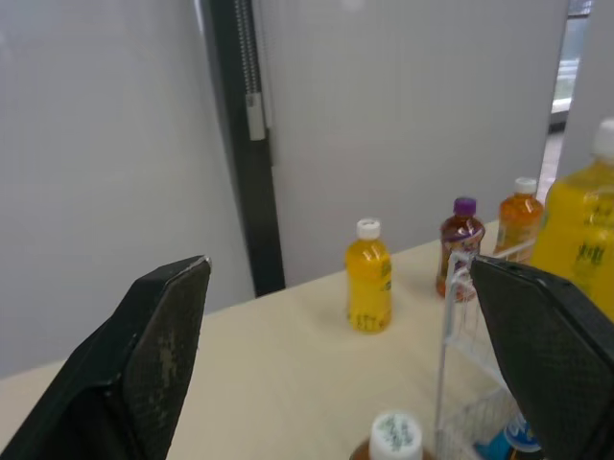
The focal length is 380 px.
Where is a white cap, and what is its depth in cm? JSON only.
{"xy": [395, 440], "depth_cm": 20.6}
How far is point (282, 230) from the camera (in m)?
0.80
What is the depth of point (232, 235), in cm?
77.4
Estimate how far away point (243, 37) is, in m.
0.61
